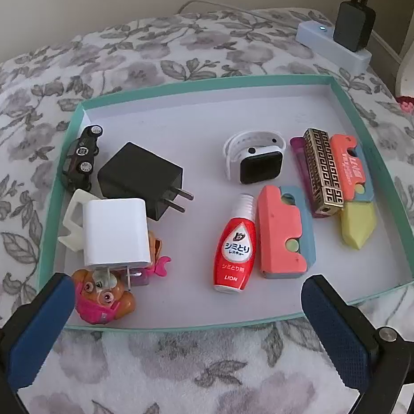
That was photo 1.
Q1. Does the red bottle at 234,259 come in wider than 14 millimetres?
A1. Yes.

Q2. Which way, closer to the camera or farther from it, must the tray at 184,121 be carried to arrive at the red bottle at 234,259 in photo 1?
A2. closer

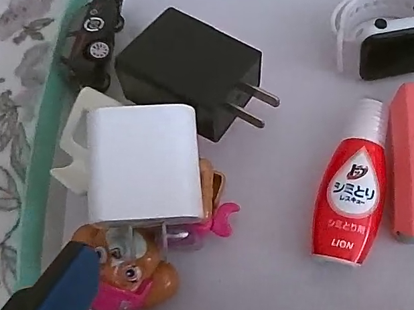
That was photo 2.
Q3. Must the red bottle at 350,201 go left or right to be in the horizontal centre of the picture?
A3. left

